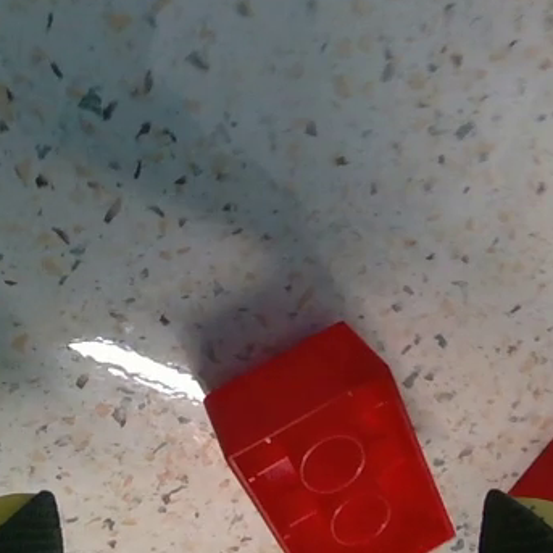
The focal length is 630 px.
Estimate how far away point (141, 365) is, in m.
0.119
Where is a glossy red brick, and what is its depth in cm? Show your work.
Pixel: (315, 431)
Opposite edges: (258, 507), (409, 423)
Apparent size = sqrt((409 - 258)**2 + (507 - 423)**2) = 173 px
Physical size ~ 3.1 cm
Depth = focal length * physical size / apparent size = 630 * 3.1 / 173 = 11.3 cm
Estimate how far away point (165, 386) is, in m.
0.122
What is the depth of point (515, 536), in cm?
8.5
